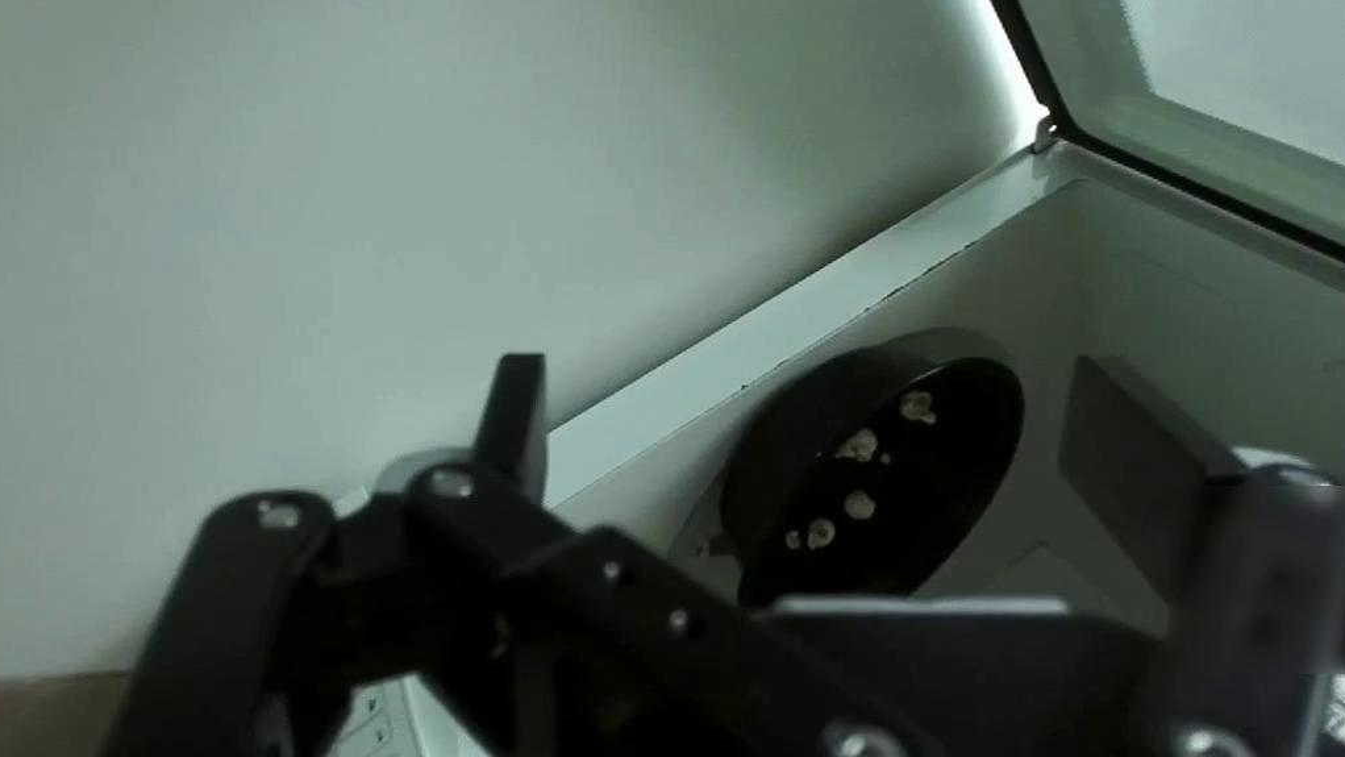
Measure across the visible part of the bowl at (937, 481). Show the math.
Real span ~ 15.9 cm
Opposite edges: (719, 479), (1015, 454)
Span in the image = sqrt((1015 - 719)**2 + (479 - 454)**2) = 297 px
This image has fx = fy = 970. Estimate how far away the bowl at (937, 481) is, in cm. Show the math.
Distance from the camera = focal length * real span / span in the image = 970 * 15.9 / 297 = 51.9 cm
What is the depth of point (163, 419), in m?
0.375
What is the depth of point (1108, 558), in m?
0.657
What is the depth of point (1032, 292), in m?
0.562
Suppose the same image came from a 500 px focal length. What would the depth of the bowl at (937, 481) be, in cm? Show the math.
Distance from the camera = focal length * real span / span in the image = 500 * 15.9 / 297 = 26.8 cm
